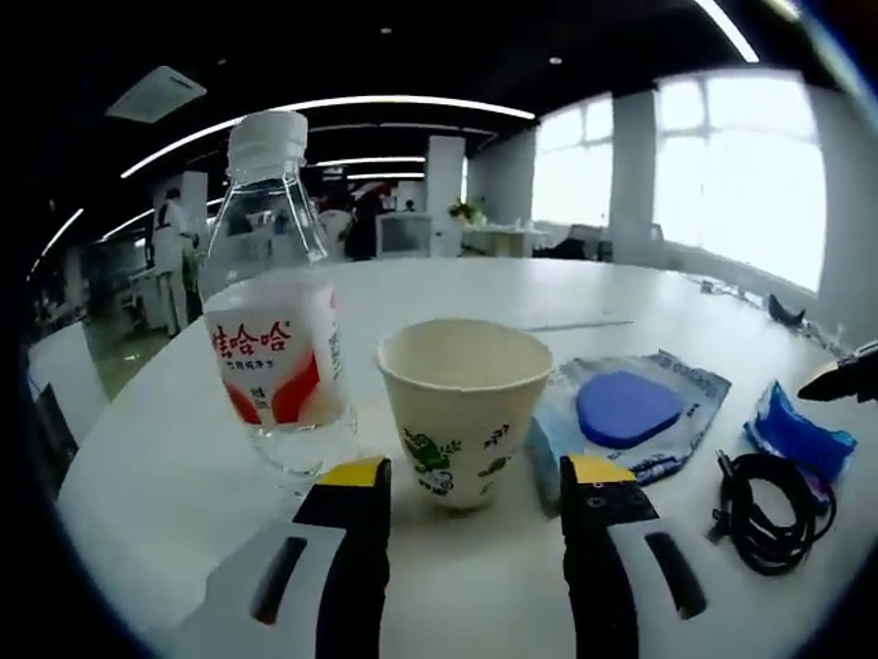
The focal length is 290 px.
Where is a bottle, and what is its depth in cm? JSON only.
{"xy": [264, 282], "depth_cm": 7.5}
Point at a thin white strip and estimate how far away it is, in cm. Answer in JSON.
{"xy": [398, 96], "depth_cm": 274.1}
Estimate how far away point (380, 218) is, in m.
1.931
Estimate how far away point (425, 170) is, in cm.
503.1
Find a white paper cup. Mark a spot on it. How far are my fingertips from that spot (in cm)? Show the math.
Where the fingertips would meet: at (461, 449), depth ≈ 12.4 cm
White paper cup: at (473, 380), depth ≈ 14.8 cm
Forward = object depth - fingertip depth = 14.8 - 12.4 = 2.4 cm
Right of the fingertips ≈ 0.6 cm
Down from the fingertips ≈ -2.8 cm
Total distance = sqrt(forward^2 + right^2 + down^2) = sqrt(2.4^2 + 0.6^2 + (-2.8)^2) = 3.7 cm
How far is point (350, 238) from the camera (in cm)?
213.5
